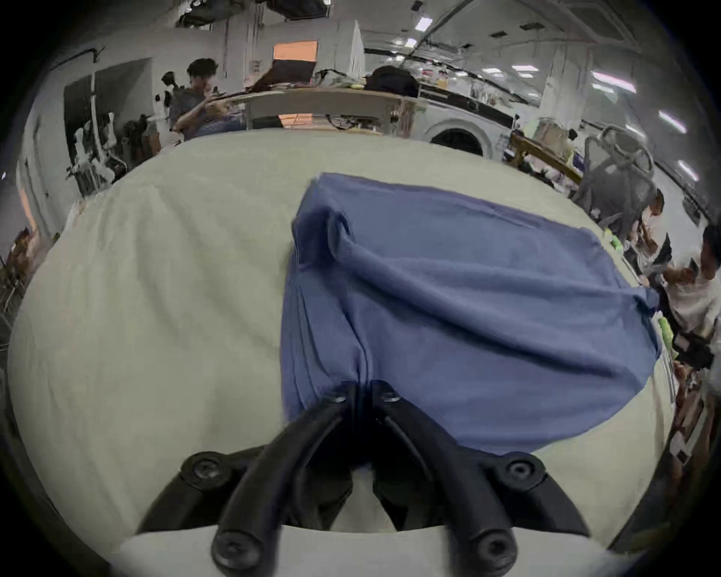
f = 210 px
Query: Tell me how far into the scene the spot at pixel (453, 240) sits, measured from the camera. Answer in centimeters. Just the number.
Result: 21.4
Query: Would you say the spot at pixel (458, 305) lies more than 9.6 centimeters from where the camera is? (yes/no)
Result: Yes.
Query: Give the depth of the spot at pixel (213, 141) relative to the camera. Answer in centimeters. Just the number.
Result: 48.8
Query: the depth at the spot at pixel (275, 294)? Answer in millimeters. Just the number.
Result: 134
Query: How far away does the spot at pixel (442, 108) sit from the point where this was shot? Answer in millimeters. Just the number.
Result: 785
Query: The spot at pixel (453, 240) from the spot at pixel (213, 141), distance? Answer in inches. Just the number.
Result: 30.9
